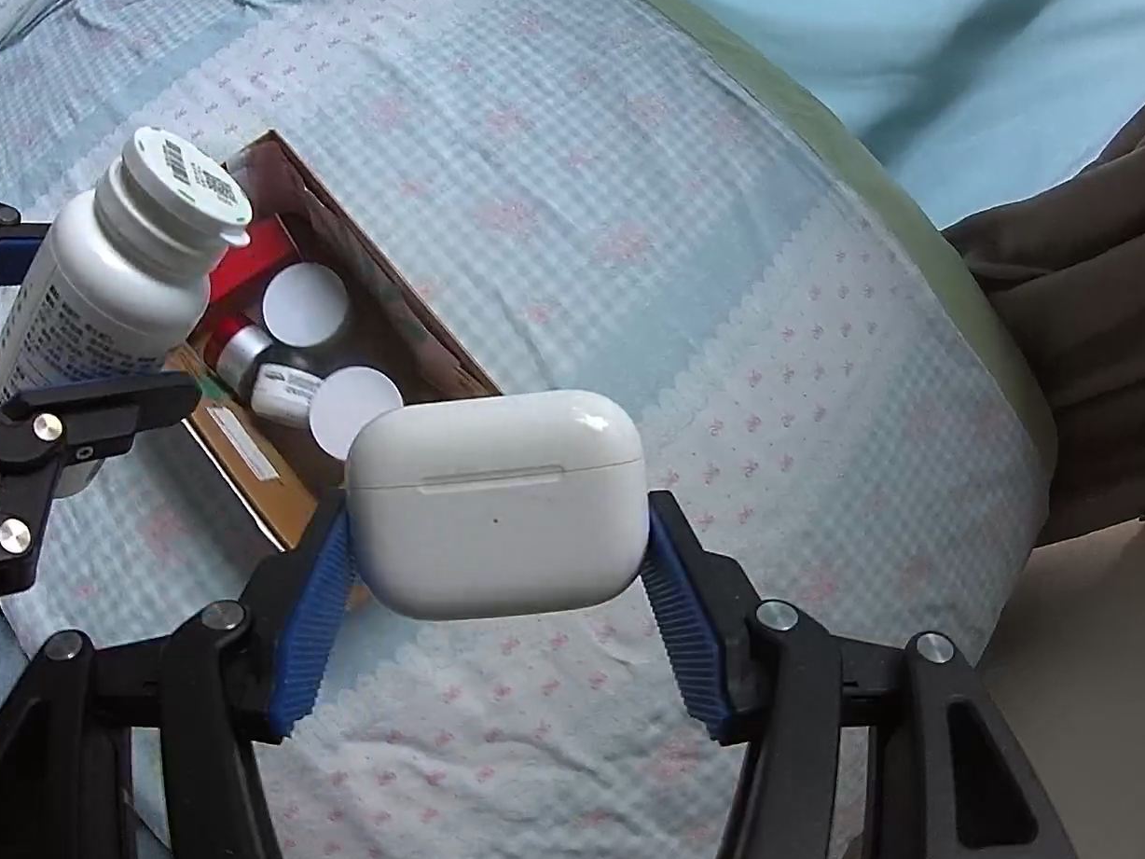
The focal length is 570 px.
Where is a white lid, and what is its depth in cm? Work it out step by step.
Position in the image: (355, 395)
Edge pixels: (314, 438), (383, 374)
Size in pixels = sqrt((383 - 314)**2 + (438 - 374)**2) = 94 px
Physical size ~ 6.5 cm
Distance from the camera = focal length * physical size / size in pixels = 570 * 6.5 / 94 = 39.4 cm
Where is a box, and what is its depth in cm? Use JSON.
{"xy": [272, 467], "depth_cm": 37.5}
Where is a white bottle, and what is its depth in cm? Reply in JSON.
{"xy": [112, 295], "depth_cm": 11.9}
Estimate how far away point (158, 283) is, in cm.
13.0
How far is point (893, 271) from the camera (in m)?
0.49
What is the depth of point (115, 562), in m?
0.38
